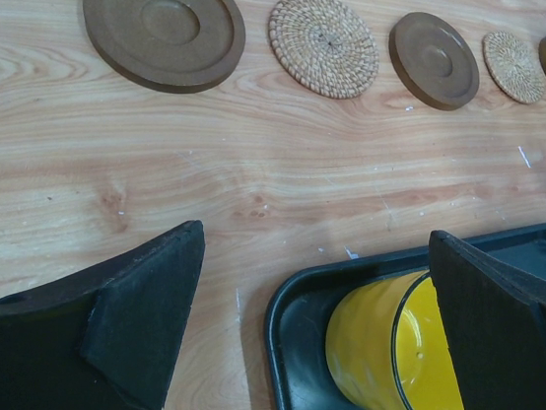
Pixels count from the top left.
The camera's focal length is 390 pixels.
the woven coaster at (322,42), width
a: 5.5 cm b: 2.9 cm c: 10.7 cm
c: 10.7 cm
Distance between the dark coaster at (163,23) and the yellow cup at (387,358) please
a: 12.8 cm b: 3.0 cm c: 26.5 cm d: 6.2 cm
c: 26.5 cm
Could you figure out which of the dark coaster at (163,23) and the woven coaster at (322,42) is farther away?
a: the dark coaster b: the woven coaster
b: the woven coaster
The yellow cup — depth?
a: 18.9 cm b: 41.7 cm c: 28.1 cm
a: 18.9 cm
